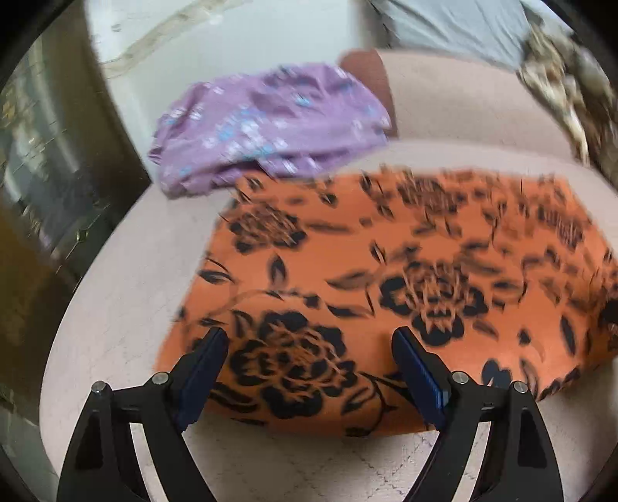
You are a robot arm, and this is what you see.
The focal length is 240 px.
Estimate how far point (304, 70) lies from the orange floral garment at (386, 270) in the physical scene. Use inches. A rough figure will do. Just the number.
18
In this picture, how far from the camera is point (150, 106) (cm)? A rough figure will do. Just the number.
65
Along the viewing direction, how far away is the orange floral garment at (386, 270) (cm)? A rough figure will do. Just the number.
17
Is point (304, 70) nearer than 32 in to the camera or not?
yep
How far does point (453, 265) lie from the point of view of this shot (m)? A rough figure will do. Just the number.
0.16
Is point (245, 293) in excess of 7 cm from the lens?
yep
